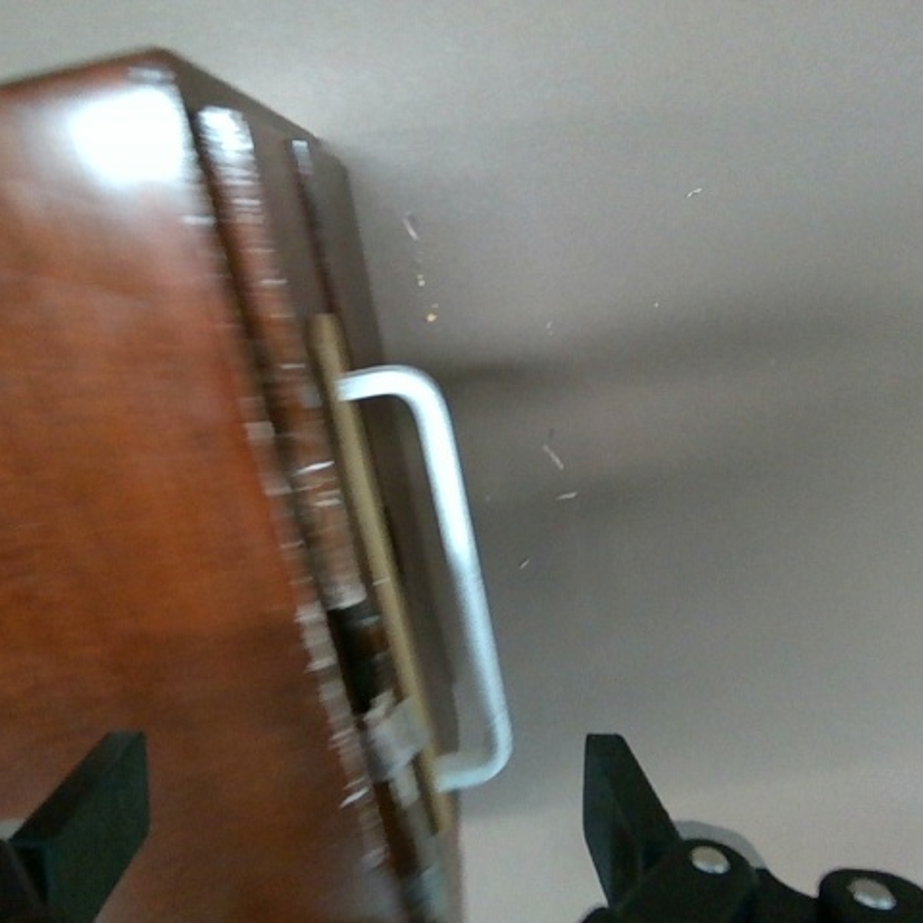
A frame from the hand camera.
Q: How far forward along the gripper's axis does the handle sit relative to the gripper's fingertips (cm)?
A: 11.6
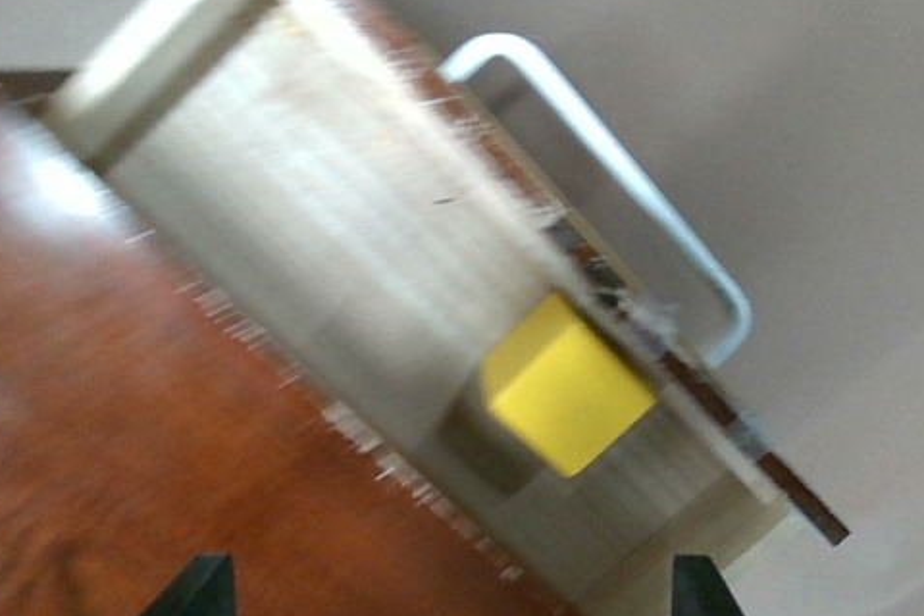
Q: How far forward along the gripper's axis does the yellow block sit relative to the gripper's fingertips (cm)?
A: 10.7
